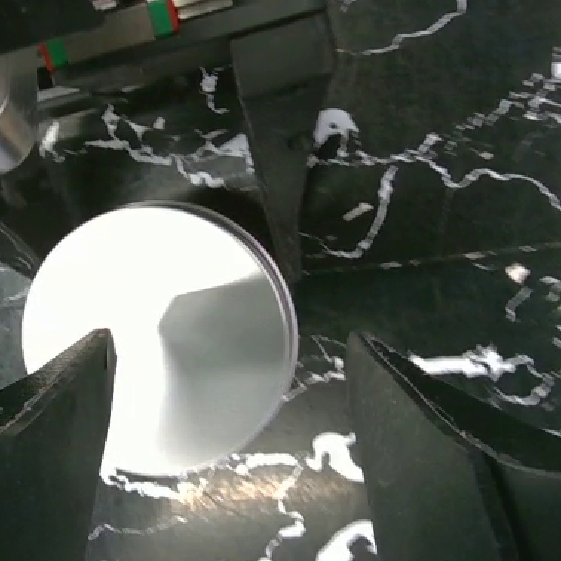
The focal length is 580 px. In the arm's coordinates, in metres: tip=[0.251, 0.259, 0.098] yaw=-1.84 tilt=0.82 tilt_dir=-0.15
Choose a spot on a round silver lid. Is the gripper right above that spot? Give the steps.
Round silver lid: pixel (192, 300)
Spot straight below the gripper: (238, 331)
Error right in the image ≈ -0.013 m
Error up in the image ≈ 0.009 m
Image right, in the arm's axes = (cos(yaw), sin(yaw)) = (cos(-1.84), sin(-1.84)) = (-0.266, -0.964)
Image up, in the arm's axes = (-sin(yaw), cos(yaw)) = (0.964, -0.266)
Move = error right × image right + error up × image up = -0.013 × (-0.266, -0.964) + 0.009 × (0.964, -0.266) = (0.012, 0.010) m
Goal = tip + move = (0.251, 0.259) + (0.012, 0.010) = (0.263, 0.269) m
Length of the move = √(0.012² + 0.010²) = 0.016 m
Lined up (within 0.02 m)? 0.016 < 0.02, so yes
